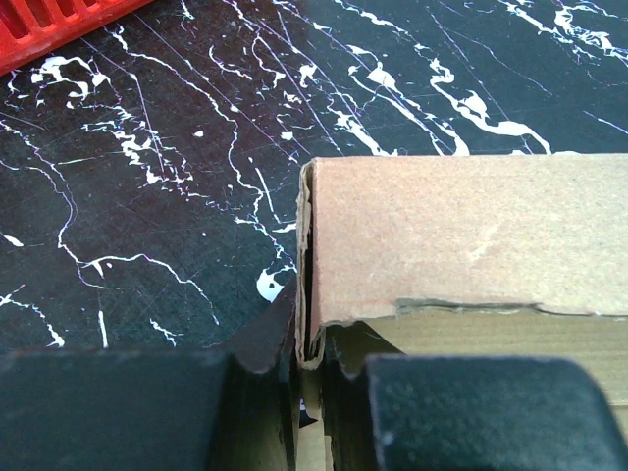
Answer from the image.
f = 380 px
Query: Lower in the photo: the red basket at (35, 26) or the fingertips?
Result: The fingertips.
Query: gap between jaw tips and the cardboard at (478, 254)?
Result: Roughly 8.1 cm.
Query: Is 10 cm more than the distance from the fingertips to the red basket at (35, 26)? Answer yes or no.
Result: No
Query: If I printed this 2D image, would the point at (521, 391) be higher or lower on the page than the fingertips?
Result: Lower.
